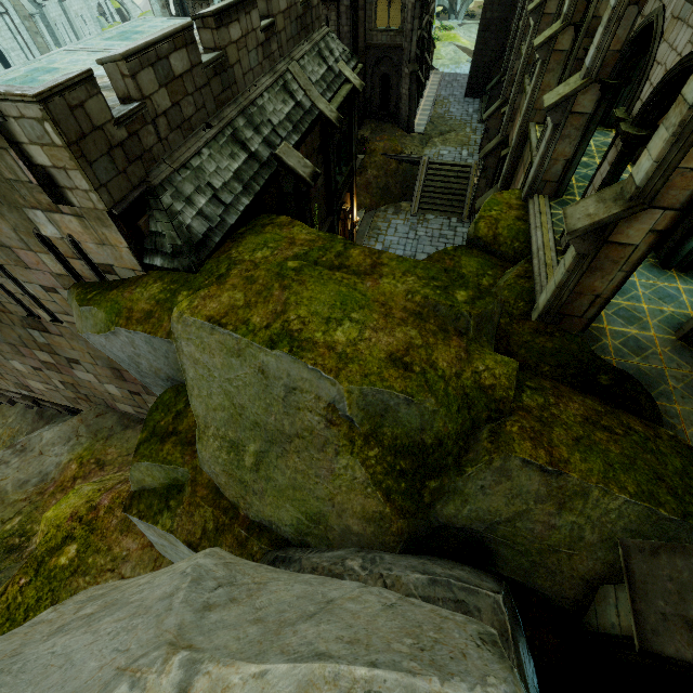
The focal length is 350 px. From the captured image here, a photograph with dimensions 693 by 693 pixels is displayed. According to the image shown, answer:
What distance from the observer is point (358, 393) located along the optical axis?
4.55 meters

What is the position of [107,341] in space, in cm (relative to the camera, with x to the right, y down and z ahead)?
(-575, -12, 834)

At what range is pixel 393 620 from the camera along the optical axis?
7.78 ft

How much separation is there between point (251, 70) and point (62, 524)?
1432 cm

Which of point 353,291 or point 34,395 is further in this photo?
point 34,395

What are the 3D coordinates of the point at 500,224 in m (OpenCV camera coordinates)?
(5.03, -3.97, 11.29)

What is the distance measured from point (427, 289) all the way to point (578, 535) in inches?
150

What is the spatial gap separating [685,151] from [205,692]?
7918 mm

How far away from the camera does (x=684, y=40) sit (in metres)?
6.20

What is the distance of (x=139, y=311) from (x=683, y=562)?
921 centimetres

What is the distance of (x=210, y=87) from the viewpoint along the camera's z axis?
30.1 feet

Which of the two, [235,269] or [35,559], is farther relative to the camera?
[35,559]

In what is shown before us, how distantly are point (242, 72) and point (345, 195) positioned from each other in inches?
369

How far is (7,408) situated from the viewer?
752 inches

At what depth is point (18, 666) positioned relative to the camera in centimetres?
225

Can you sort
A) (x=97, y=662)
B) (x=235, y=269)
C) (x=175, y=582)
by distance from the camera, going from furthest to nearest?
(x=235, y=269) → (x=175, y=582) → (x=97, y=662)

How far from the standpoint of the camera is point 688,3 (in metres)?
6.30

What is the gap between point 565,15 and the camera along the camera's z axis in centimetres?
1248

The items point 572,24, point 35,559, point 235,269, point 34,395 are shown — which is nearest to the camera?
point 235,269

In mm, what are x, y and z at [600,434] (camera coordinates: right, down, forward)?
(3384, 1176, 4617)

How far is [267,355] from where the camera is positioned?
4.96 m

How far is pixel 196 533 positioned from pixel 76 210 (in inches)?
272

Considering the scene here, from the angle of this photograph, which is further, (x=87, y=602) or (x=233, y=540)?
(x=233, y=540)
